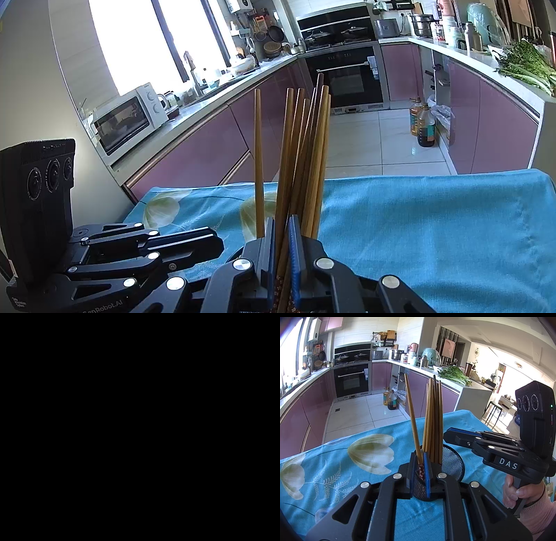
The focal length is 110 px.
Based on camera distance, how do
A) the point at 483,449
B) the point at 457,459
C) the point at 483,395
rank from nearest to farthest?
the point at 483,449 → the point at 457,459 → the point at 483,395

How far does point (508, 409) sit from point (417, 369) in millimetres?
4330

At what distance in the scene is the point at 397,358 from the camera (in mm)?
1640

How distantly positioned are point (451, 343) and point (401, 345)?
205.4cm

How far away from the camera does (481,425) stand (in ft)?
1.430

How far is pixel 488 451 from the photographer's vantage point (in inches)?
3.31

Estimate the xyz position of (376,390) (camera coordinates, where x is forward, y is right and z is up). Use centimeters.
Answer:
(211.2, -95.9, 84.1)

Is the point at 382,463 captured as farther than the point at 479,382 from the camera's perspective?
No

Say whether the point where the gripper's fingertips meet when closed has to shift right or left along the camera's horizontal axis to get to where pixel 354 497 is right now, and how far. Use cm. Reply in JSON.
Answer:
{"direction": "left", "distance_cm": 4.2}

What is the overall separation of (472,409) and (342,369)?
223.6 centimetres

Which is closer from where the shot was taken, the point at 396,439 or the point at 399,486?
the point at 399,486

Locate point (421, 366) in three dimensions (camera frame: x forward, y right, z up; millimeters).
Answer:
(1164, 20, 776)

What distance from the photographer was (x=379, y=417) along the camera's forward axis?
1561mm

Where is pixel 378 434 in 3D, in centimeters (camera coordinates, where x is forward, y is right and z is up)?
(28.6, -11.6, -1.7)

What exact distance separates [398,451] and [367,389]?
221.2 cm

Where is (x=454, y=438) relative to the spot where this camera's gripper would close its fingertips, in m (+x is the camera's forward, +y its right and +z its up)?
(0.005, 0.047, 0.021)

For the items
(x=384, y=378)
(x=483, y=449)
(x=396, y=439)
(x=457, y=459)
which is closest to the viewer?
(x=483, y=449)

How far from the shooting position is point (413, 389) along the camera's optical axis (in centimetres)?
123.1

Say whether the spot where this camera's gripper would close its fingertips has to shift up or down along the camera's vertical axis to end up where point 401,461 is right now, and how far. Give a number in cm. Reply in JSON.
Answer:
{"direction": "down", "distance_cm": 4.4}

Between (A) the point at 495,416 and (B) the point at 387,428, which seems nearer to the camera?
(B) the point at 387,428

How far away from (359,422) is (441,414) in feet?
5.017

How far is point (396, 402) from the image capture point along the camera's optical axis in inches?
70.89

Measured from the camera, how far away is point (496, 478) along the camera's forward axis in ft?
0.752

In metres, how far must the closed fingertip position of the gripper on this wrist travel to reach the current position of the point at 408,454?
0.142

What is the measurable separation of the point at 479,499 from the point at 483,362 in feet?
18.319

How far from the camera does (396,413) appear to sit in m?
1.711

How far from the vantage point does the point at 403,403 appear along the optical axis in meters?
1.619
